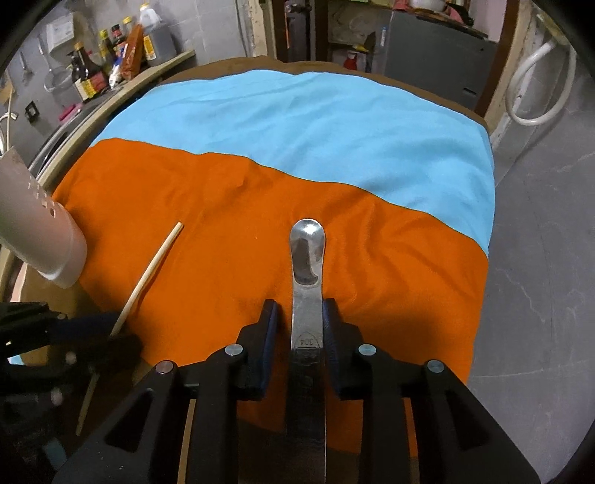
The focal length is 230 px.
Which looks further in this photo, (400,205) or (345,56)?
(345,56)

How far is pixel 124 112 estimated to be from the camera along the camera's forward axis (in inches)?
8.91

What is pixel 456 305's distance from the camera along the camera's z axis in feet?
0.367

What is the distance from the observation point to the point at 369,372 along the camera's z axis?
0.226ft

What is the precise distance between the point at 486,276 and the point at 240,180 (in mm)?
200

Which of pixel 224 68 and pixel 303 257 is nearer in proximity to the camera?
pixel 303 257

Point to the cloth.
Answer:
(391,260)

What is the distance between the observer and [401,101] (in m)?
0.169

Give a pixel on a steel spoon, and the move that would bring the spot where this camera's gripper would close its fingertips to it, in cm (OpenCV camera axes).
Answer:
(306, 268), offset (0.5, -2.5, -0.4)

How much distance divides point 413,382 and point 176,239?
0.153 m

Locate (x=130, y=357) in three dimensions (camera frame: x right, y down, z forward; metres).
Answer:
(-0.101, 0.068, 0.101)

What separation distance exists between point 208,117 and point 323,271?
0.183 metres

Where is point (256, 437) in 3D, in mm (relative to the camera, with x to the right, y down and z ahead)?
(-20, 97, 86)

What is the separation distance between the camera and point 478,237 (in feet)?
0.450

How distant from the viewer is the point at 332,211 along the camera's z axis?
0.142m

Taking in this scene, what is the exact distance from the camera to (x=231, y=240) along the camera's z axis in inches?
5.34

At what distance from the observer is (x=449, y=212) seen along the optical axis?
139mm

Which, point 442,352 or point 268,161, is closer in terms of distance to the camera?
point 442,352

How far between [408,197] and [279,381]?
0.463 feet
